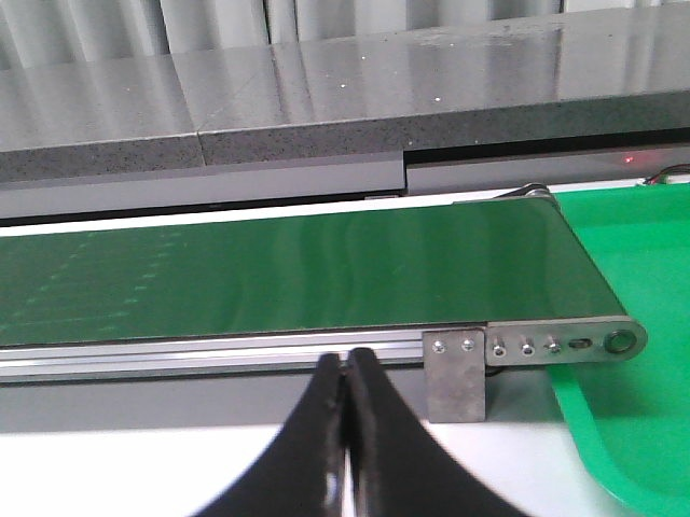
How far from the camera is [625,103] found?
0.531 metres

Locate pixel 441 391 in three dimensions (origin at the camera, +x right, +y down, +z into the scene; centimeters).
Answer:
(5.8, 8.4, 30.9)

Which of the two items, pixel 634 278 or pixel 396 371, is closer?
pixel 396 371

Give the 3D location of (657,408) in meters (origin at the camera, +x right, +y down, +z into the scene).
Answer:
(0.181, 0.094, 0.308)

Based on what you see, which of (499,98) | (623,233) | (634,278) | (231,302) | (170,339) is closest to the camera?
(170,339)

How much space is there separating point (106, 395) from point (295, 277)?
16.2 cm

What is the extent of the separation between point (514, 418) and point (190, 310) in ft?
0.677

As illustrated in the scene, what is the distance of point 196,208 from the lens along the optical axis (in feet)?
2.109

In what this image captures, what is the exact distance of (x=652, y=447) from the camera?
28.7cm

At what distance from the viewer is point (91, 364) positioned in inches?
12.45

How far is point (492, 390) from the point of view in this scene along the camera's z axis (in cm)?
34.0

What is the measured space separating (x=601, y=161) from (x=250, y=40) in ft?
2.657

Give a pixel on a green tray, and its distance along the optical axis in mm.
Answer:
(631, 279), 422 mm

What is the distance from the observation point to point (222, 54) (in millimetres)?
1032

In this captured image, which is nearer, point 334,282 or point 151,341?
point 151,341

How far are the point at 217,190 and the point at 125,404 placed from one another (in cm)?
31.1

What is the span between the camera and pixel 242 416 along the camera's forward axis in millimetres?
345

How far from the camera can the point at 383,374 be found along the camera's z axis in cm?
10.0
